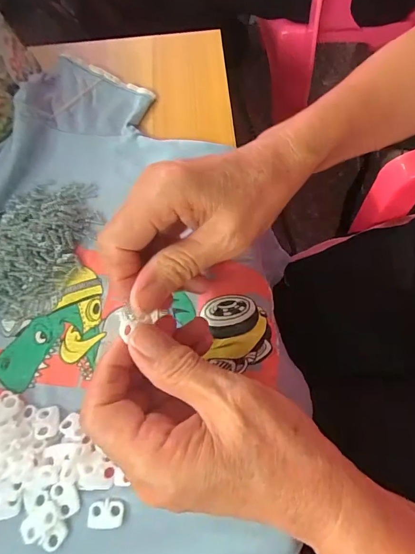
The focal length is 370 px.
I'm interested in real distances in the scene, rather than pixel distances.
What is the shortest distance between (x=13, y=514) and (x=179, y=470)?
0.411 feet

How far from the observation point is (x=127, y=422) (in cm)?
19.2

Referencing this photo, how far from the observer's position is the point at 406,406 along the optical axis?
0.357 metres

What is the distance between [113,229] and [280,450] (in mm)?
133

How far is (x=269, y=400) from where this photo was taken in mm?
188

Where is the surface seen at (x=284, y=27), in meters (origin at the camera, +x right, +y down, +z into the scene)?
(0.157, -0.513, 0.673)

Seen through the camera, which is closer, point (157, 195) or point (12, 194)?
point (157, 195)

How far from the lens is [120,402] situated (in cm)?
19.8

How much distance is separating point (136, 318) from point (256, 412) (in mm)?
77

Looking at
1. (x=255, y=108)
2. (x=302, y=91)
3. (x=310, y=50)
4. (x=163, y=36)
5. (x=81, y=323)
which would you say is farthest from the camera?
(x=255, y=108)

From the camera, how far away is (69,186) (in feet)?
1.078

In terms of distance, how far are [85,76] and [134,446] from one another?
0.342m

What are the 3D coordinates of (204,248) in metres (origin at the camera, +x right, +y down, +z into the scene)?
(0.001, -0.018, 0.208)

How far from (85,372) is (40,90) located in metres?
0.269

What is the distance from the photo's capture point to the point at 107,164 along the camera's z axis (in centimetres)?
33.2

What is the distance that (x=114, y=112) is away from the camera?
1.152 ft

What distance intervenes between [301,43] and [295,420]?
764mm

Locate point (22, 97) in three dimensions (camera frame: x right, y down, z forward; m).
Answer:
(-0.154, -0.158, 0.334)

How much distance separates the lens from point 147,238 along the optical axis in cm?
20.4

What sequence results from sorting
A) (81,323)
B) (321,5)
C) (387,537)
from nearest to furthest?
(387,537)
(81,323)
(321,5)

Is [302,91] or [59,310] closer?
[59,310]

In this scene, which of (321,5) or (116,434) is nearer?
(116,434)

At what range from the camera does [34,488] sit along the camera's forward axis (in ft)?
0.830
